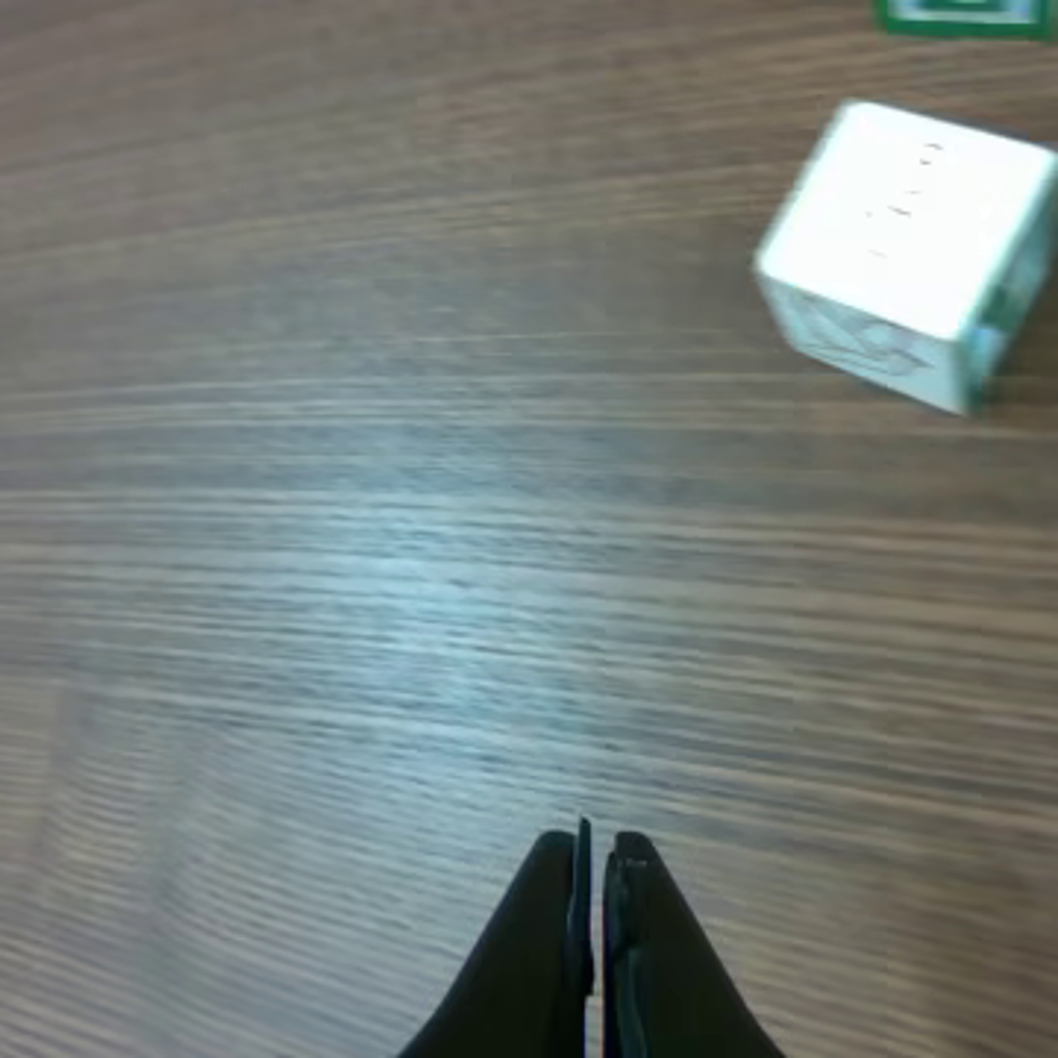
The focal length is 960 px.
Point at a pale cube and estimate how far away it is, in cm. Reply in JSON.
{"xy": [909, 257], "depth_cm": 13.4}
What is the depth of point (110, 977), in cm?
18.7
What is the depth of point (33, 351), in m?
0.25
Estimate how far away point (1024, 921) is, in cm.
13.3
